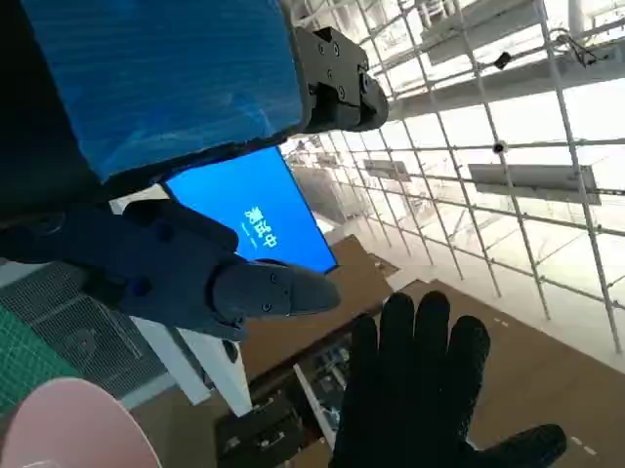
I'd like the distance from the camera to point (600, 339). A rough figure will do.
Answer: 263 centimetres
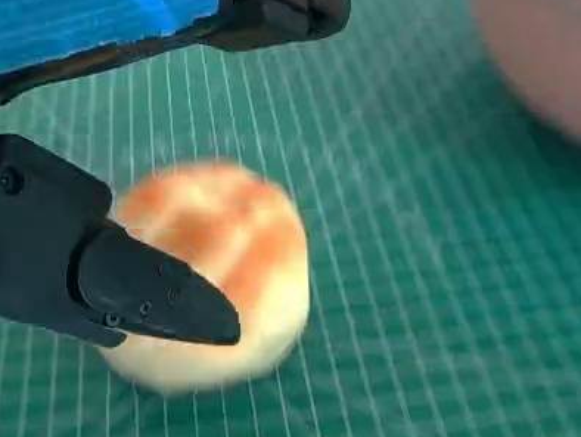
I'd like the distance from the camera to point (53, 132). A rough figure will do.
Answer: 27 centimetres
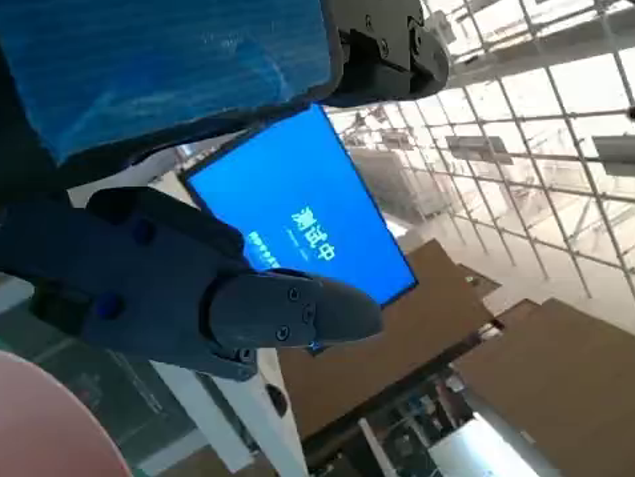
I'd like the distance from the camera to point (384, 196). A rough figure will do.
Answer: 599 centimetres
